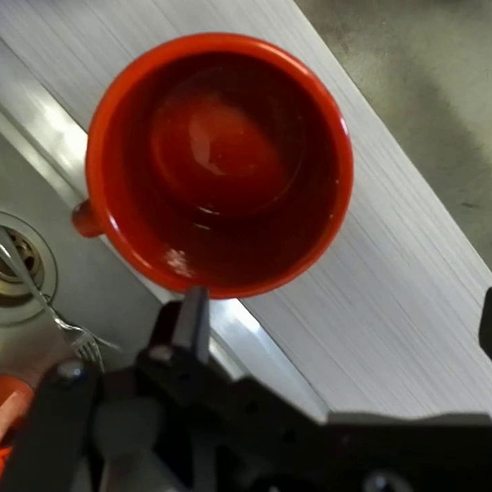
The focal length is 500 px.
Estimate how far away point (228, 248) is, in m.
0.213
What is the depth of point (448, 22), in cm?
107.6
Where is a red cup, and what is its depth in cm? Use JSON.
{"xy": [219, 165], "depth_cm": 24.6}
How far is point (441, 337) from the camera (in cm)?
26.8
